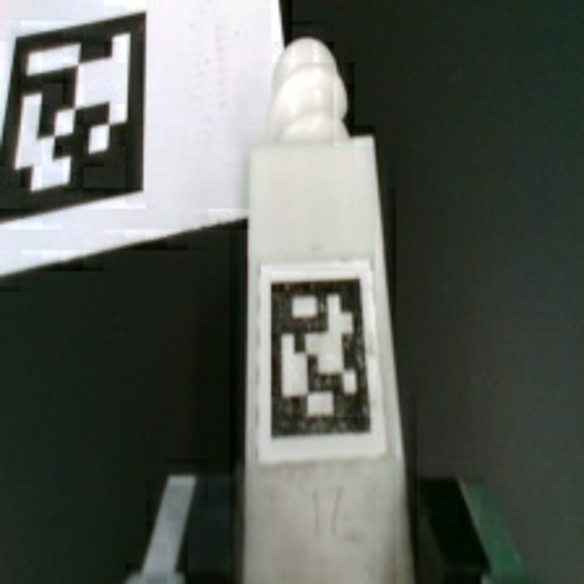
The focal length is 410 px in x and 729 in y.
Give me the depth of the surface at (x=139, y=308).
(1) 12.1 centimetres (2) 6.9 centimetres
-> 1
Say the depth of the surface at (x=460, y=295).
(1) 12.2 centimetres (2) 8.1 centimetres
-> 1
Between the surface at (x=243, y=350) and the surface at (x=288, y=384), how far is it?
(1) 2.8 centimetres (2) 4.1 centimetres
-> 2
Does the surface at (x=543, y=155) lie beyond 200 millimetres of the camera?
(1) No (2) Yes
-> 1
